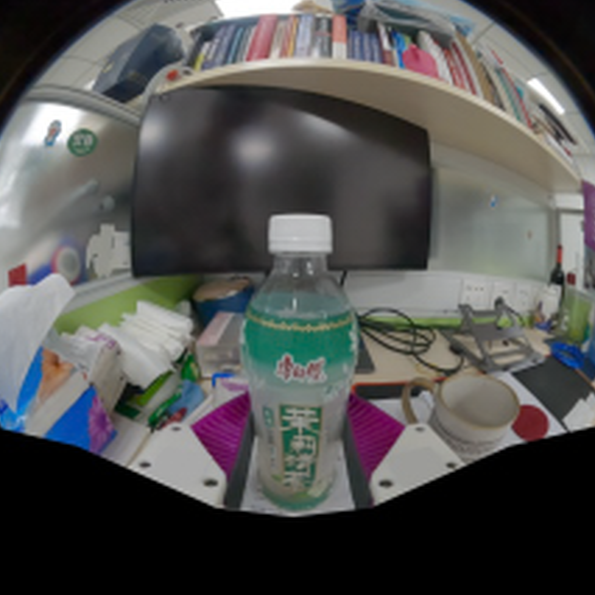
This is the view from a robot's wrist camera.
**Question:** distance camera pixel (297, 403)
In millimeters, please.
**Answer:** 102

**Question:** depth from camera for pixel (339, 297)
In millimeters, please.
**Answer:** 107

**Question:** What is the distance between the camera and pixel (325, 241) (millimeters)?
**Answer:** 104

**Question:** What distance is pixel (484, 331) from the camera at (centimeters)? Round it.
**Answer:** 40

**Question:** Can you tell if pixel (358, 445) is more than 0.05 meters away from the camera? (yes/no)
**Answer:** yes

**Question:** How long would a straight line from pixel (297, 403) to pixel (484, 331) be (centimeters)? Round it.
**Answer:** 49

